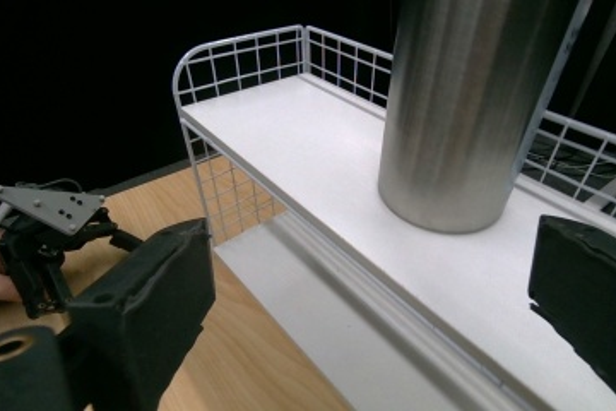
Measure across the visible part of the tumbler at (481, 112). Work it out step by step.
True size ≈ 8.1 cm
Edges: (389, 101), (540, 119)
Apparent size = √((540 - 389)² + (119 - 101)²) = 152 px
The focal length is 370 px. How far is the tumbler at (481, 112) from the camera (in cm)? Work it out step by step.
Depth = focal length × true size / apparent size = 370 × 8.1 / 152 = 19.7 cm
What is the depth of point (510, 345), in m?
0.174
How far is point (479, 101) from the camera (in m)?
0.179
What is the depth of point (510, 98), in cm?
17.8
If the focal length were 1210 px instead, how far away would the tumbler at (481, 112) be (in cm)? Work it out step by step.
Depth = focal length × true size / apparent size = 1210 × 8.1 / 152 = 64.5 cm
